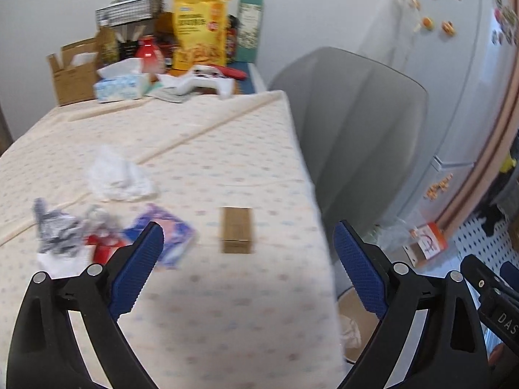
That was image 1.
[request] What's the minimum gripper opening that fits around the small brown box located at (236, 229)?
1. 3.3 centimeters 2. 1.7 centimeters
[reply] 1
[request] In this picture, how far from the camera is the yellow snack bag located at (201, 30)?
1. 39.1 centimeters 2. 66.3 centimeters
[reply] 2
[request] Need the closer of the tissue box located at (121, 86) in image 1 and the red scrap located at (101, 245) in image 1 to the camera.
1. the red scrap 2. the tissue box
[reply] 1
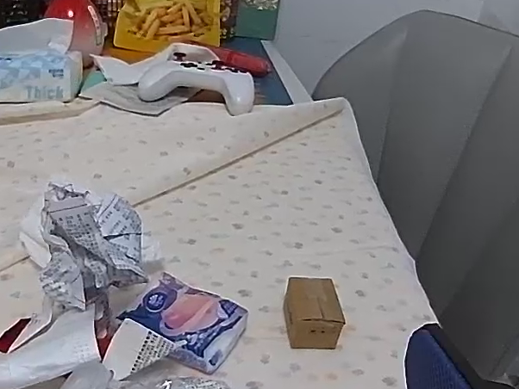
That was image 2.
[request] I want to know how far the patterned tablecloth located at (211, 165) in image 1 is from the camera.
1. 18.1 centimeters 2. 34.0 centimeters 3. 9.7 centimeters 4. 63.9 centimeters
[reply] 2
